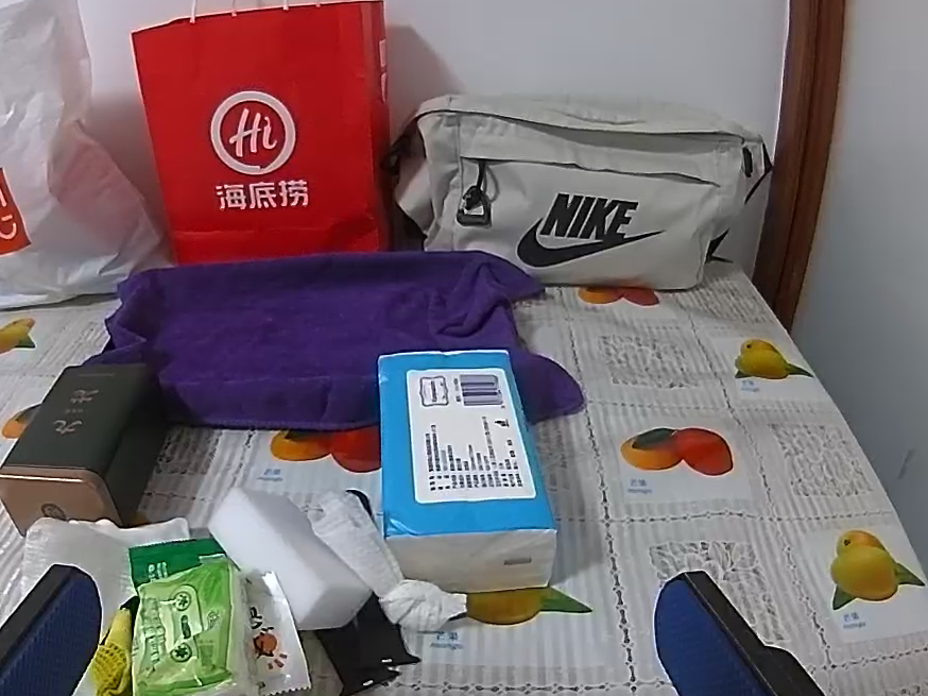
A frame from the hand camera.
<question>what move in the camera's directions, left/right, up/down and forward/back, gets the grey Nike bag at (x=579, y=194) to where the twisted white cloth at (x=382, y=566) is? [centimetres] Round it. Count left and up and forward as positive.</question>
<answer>+19, -27, -25</answer>
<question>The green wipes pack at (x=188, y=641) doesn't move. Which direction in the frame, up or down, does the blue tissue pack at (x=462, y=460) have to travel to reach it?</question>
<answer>down</answer>
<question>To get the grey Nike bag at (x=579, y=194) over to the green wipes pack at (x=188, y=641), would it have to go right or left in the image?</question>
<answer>left</answer>
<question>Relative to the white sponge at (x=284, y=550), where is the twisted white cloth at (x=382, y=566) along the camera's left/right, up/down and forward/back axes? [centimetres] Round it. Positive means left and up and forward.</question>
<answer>-5, -1, +1</answer>
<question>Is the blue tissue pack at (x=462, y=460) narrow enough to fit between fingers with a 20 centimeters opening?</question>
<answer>yes</answer>
